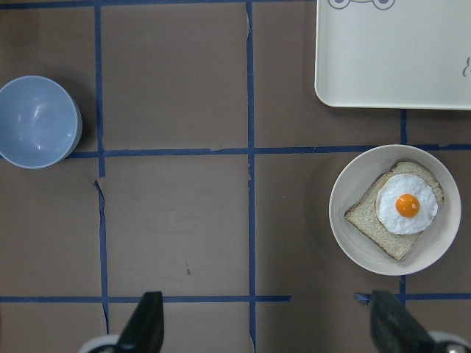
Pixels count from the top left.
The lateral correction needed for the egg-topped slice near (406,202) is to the right.
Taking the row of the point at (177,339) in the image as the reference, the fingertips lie above it.
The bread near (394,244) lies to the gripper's right.
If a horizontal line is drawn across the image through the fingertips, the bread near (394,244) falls above it.
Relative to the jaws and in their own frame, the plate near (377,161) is 7.9 inches to the right, 1.6 inches up and 14.8 inches forward.
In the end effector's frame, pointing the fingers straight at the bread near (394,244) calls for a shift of 8.8 inches to the right and 3.3 inches down.
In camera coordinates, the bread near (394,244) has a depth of 20.5 inches.
